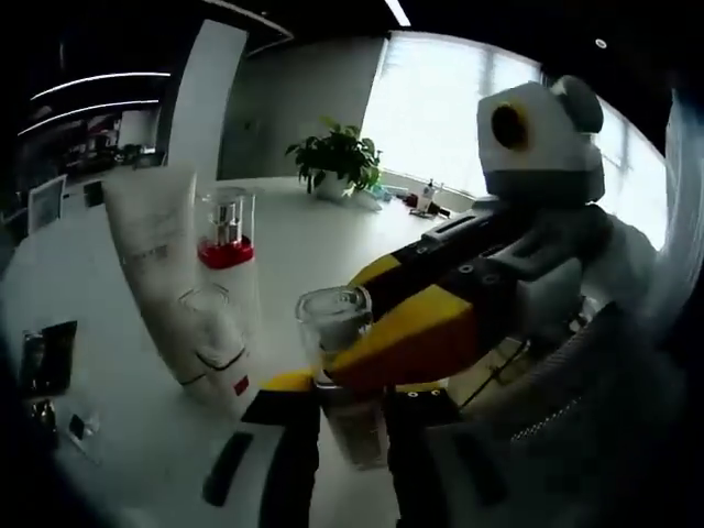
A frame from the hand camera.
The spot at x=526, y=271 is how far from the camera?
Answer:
61 millimetres
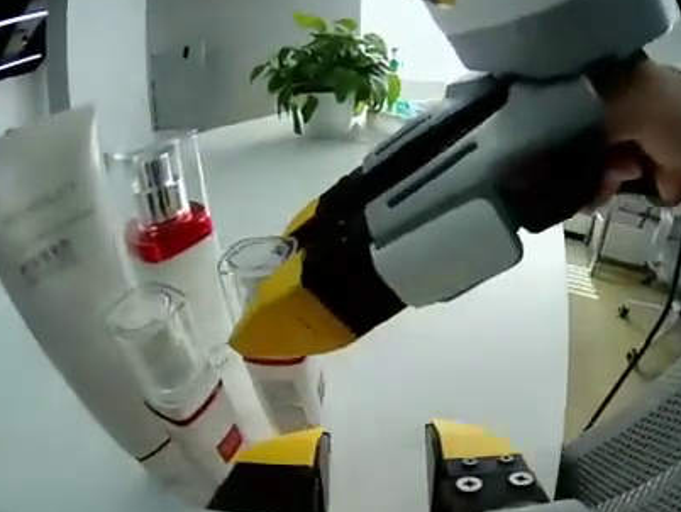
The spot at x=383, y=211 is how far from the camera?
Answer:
89 millimetres
